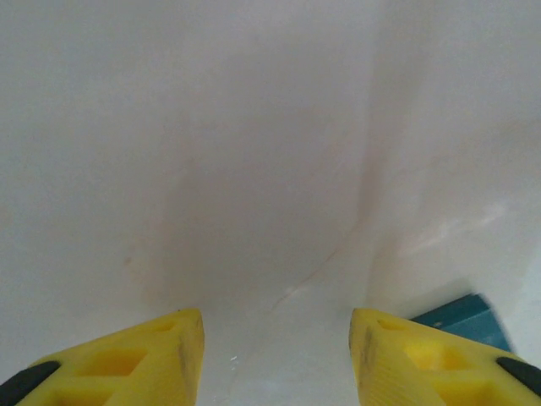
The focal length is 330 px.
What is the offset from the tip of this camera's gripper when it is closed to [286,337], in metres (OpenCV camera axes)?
(0.003, 0.007, 0.010)

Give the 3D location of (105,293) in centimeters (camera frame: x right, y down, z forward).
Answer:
(-5.0, 2.7, 10.0)

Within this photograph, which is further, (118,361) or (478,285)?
(478,285)

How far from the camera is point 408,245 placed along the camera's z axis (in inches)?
3.63

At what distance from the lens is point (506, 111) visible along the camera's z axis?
8.0 cm

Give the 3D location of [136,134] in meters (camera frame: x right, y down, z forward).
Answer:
(-0.034, -0.017, 0.084)

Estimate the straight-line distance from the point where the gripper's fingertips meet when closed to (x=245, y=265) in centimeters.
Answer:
1.9

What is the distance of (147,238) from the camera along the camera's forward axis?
9.3 cm

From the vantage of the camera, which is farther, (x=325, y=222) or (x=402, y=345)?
(x=325, y=222)

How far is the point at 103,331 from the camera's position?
0.104 meters

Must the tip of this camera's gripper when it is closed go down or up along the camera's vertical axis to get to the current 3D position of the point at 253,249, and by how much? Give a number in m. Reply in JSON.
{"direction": "up", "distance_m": 0.022}

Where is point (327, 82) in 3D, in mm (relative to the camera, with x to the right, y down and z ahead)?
(13, -29, 79)

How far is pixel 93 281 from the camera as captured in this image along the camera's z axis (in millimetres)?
98

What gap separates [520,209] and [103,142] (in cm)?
11.1

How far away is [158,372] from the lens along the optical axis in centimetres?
6.2

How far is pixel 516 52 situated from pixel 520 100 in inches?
0.44

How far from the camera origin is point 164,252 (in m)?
0.095

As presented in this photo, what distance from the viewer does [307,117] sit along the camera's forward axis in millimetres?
82

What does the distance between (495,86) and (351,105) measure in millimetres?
34

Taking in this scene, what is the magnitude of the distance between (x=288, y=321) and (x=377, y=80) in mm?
72

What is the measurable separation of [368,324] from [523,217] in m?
0.052

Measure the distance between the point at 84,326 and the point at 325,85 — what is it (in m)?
0.101

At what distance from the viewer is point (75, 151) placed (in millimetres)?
86

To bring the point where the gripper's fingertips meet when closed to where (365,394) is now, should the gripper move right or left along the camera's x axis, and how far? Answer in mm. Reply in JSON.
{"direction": "right", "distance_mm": 22}
